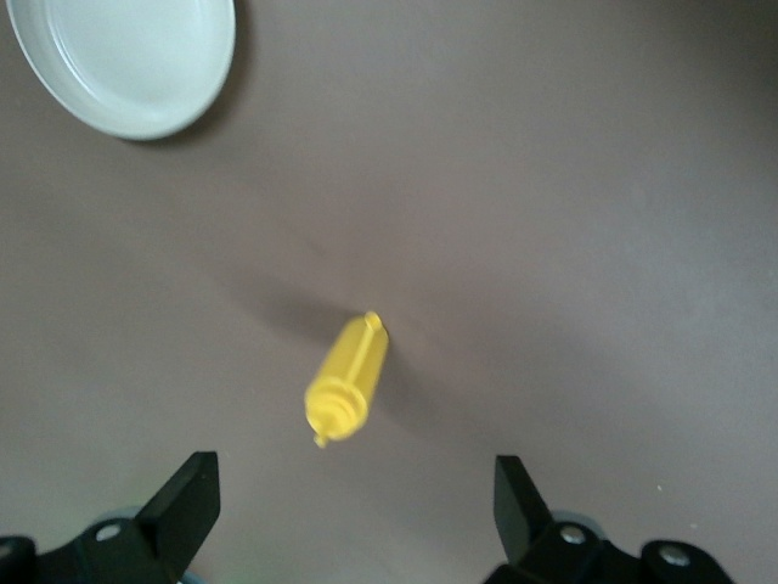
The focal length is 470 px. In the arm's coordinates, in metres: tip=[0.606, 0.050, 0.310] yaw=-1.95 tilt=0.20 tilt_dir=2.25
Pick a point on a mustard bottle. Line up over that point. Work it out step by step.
Mustard bottle: pixel (347, 381)
Where the gripper would land: (408, 264)
Error right in the image ≈ -0.041 m
Error up in the image ≈ -0.063 m
Image right, in the arm's axes = (cos(yaw), sin(yaw)) = (cos(-1.95), sin(-1.95)) = (-0.370, -0.929)
Image up, in the arm's axes = (-sin(yaw), cos(yaw)) = (0.929, -0.370)
Move = error right · image right + error up · image up = -0.041 · (-0.370, -0.929) + (-0.063) · (0.929, -0.370) = (-0.043, 0.061) m
New position = tip + move = (0.606, 0.050) + (-0.043, 0.061) = (0.563, 0.111) m
Distance to move = √((-0.043)² + 0.061²) = 0.075 m
Lined up before moving (within 0.02 m)? 0.075 ≥ 0.02, so no
